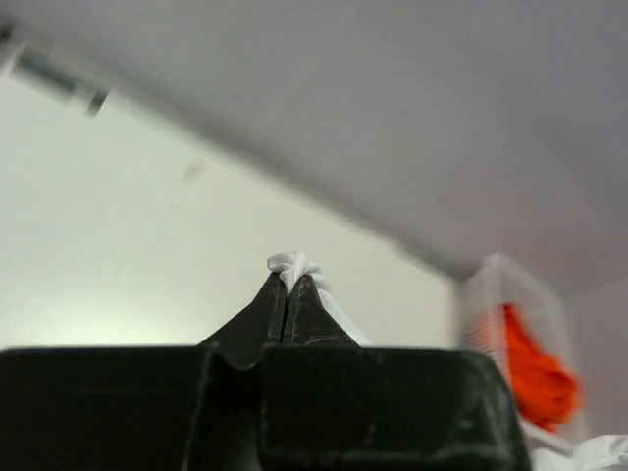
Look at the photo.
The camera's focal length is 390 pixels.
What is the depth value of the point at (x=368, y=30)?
47.6 cm.
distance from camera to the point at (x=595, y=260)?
78.4 cm.
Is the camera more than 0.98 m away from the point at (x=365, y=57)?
No.
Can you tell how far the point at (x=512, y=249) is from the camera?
80.1 cm.
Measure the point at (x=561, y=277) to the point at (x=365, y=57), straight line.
68.8 cm.
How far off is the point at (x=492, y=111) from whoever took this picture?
54.0 cm.
